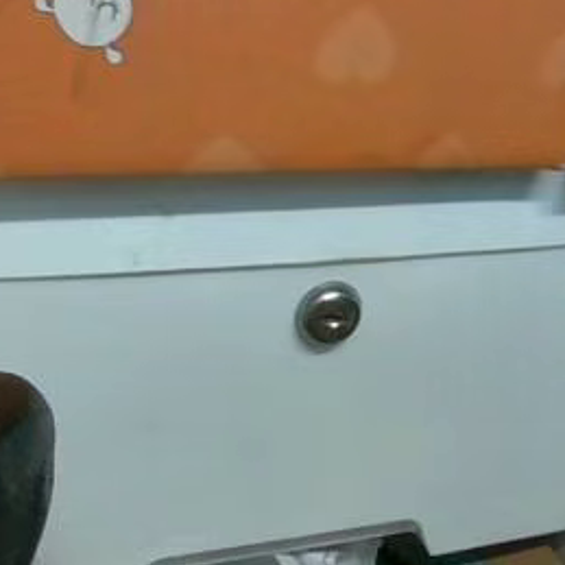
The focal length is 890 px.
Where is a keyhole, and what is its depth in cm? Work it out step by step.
Pixel: (332, 313)
Edge pixels: (297, 331), (359, 300)
Size in the image = √((359 − 297)² + (331 − 300)²) = 69 px
True size ≈ 2.3 cm
Distance = focal length × true size / size in the image = 890 × 2.3 / 69 = 29.7 cm
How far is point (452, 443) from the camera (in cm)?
34.6
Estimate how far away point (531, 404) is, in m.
0.347
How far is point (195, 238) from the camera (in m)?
0.256
